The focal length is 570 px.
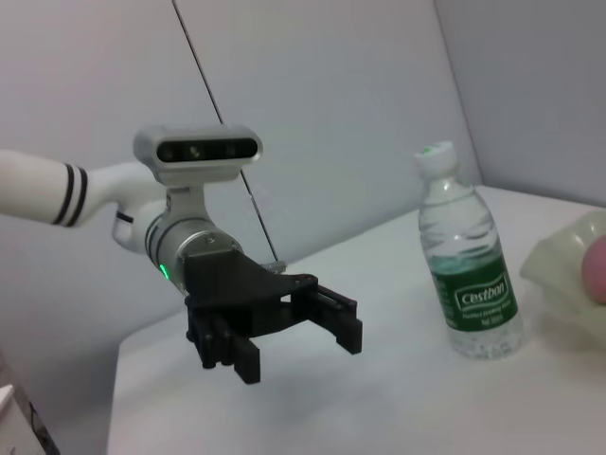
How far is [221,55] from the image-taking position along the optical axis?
2.653 ft

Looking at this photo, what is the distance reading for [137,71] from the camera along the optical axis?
2.564ft

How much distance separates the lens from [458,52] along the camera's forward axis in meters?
0.87

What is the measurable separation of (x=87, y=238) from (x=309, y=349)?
389 millimetres

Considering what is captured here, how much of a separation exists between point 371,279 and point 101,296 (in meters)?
0.39

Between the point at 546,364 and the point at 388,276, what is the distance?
280 millimetres

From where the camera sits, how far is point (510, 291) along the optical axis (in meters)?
0.46

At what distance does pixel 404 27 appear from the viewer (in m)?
0.87

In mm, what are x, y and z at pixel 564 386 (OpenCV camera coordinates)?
(181, 111, 410)

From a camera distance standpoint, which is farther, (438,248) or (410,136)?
(410,136)

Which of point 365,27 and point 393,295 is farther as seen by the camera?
point 365,27

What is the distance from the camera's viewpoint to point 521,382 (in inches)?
16.89

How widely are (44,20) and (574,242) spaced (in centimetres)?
67.3

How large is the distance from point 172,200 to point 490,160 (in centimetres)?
59.5

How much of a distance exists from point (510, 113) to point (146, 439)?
0.62 meters

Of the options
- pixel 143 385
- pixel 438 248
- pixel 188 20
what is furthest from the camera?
pixel 188 20

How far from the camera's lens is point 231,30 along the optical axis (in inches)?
31.70

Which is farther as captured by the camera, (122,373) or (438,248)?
(122,373)

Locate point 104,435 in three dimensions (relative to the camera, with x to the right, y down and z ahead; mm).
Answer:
(-304, 307, 860)

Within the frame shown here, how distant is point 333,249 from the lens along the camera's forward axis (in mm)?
867

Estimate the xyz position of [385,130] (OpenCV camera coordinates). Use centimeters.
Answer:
(12.0, -15.4, 89.9)

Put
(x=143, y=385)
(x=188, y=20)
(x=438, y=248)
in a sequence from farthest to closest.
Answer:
(x=188, y=20) → (x=143, y=385) → (x=438, y=248)

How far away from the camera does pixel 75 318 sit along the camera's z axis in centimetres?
81.2
